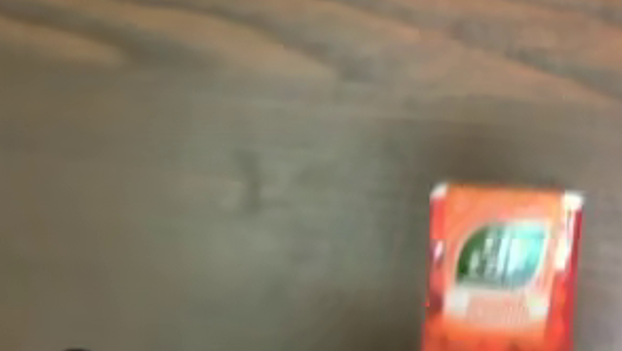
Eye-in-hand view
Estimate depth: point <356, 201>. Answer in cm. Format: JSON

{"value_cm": 18.7}

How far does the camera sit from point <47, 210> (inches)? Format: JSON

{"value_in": 8.0}

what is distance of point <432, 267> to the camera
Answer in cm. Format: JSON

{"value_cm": 16.8}

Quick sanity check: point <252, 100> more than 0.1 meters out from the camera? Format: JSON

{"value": true}

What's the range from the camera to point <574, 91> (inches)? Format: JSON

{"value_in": 7.0}

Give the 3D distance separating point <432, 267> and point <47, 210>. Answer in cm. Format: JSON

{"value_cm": 10.9}

